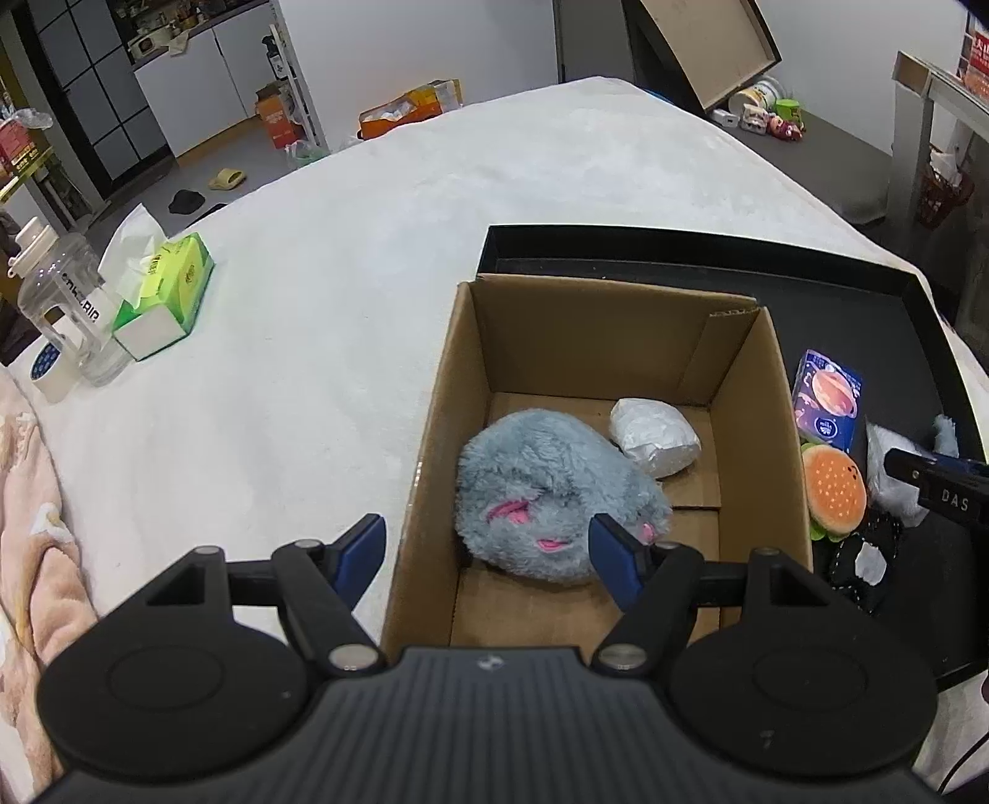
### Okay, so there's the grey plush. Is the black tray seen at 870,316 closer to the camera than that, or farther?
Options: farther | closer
farther

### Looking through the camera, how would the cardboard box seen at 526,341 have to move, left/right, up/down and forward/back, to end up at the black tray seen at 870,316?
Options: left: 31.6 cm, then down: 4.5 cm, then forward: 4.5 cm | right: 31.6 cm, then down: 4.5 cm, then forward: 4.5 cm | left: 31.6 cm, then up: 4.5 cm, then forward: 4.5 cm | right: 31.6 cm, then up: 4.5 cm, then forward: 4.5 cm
right: 31.6 cm, then up: 4.5 cm, then forward: 4.5 cm

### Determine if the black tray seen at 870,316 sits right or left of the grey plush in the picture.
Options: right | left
right

